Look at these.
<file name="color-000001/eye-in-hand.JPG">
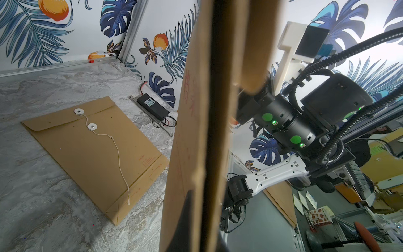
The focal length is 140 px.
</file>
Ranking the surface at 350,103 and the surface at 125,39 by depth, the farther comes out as the surface at 125,39.
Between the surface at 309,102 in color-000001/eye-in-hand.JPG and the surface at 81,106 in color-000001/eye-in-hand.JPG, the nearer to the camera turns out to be the surface at 309,102 in color-000001/eye-in-hand.JPG.
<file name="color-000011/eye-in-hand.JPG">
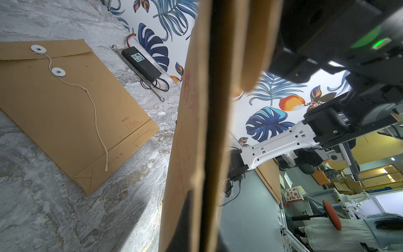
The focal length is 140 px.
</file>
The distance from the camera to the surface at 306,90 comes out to 22.8 inches.
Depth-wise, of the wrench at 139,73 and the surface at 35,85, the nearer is the surface at 35,85.
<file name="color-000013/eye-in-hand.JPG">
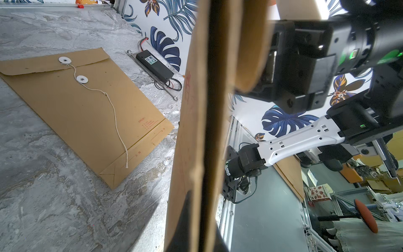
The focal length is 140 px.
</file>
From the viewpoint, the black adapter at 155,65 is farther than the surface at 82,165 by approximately 10.3 inches.
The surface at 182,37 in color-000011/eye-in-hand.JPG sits 24.7 inches from the camera.
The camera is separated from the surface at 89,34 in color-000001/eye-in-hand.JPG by 21.8 inches.
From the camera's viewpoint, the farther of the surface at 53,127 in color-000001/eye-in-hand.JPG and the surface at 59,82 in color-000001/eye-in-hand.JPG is the surface at 59,82 in color-000001/eye-in-hand.JPG.
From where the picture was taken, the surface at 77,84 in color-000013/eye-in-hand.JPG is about 14.1 inches away.
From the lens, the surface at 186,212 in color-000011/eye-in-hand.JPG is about 2.8 inches away.
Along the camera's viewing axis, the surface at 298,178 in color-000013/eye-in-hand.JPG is 33.5 inches out.
